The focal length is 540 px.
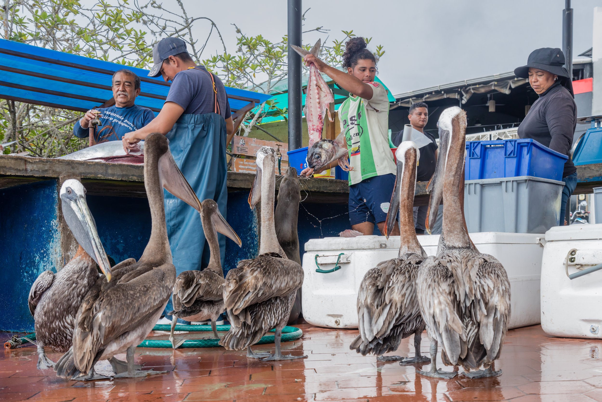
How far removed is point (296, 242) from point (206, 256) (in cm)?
92

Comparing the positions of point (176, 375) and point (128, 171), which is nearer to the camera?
point (176, 375)

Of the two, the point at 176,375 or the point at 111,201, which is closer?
the point at 176,375

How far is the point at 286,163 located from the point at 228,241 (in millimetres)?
2086

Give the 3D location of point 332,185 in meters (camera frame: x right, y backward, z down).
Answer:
(0.38, -6.56, -0.19)

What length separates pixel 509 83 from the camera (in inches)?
582

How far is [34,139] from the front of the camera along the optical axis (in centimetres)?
923

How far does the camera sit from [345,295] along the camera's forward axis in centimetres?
546

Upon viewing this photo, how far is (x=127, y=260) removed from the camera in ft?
13.2

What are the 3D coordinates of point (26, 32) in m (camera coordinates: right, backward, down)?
(-4.58, -9.05, -2.81)

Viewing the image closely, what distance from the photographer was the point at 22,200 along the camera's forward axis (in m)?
5.68

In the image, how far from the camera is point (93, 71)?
7039mm

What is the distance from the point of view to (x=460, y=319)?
3096 millimetres

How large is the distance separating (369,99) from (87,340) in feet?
11.5

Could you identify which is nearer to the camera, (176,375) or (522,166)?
(176,375)

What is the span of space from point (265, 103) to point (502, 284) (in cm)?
808

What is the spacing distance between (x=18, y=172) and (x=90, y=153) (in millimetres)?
859

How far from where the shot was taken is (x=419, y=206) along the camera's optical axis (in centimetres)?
755

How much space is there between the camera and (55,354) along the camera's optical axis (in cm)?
447

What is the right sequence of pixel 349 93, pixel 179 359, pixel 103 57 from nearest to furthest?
pixel 179 359 < pixel 349 93 < pixel 103 57

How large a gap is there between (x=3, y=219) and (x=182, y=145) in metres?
2.63

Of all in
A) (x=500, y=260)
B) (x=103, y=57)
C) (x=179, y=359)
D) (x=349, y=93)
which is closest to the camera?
(x=179, y=359)

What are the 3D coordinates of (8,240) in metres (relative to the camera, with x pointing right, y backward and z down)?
(-3.16, -5.86, 0.42)
